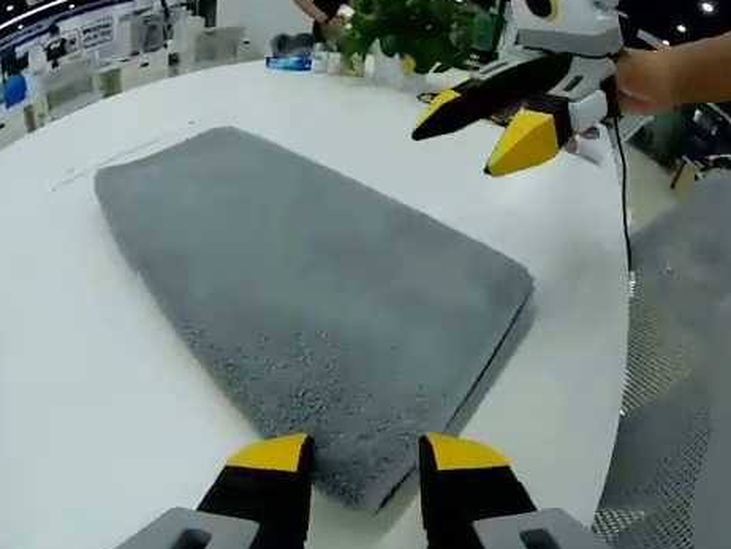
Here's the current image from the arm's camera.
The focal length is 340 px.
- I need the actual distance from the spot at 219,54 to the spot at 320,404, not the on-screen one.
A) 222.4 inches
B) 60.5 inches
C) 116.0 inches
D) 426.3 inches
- C) 116.0 inches
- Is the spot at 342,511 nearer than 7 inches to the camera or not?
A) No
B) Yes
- B) Yes
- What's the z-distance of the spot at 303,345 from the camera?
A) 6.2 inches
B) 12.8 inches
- A) 6.2 inches
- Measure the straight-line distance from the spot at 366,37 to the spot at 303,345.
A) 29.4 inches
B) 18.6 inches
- A) 29.4 inches
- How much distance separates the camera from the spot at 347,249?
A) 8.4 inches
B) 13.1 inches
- A) 8.4 inches
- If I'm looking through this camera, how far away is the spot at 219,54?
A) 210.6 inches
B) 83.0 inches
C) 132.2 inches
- B) 83.0 inches
